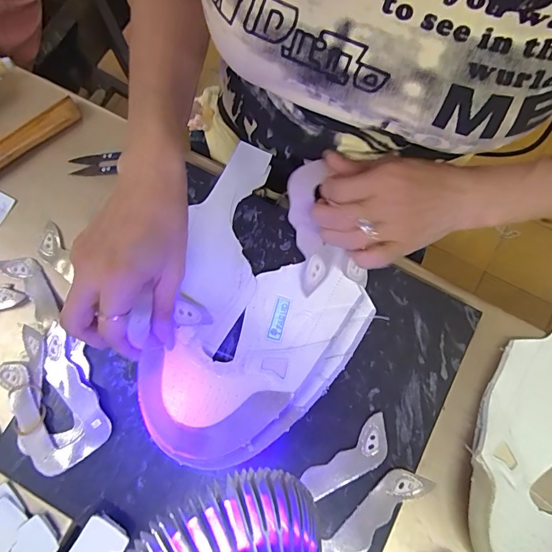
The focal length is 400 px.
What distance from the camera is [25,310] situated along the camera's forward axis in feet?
1.165

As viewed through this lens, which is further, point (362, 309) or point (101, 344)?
point (362, 309)

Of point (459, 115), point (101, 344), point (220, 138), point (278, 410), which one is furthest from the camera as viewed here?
point (220, 138)

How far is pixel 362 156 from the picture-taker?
1.101ft

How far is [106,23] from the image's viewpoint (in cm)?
81.3

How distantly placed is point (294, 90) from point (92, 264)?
0.534 ft

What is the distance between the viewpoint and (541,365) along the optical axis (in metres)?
0.356

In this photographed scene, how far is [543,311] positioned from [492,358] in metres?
0.910

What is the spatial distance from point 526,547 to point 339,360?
207 mm

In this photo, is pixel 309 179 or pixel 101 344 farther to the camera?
pixel 309 179

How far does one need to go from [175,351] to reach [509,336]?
0.947 feet

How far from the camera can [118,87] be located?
1.090 meters

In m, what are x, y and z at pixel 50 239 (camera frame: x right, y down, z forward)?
(-0.217, -0.034, 0.371)

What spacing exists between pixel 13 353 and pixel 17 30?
20.46 inches

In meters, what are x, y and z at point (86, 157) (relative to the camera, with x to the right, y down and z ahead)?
(-0.191, -0.119, 0.393)

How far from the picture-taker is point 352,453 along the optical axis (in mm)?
315

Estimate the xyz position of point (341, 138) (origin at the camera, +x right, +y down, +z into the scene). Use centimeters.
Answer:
(5.2, -11.0, 32.9)

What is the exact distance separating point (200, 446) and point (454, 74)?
0.278 m

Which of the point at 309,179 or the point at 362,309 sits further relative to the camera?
the point at 362,309

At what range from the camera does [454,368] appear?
1.099 ft

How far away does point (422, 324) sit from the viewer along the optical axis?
1.122 feet

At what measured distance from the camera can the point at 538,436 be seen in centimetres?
33.9

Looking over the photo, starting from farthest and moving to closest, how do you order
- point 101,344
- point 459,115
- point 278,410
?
1. point 278,410
2. point 101,344
3. point 459,115
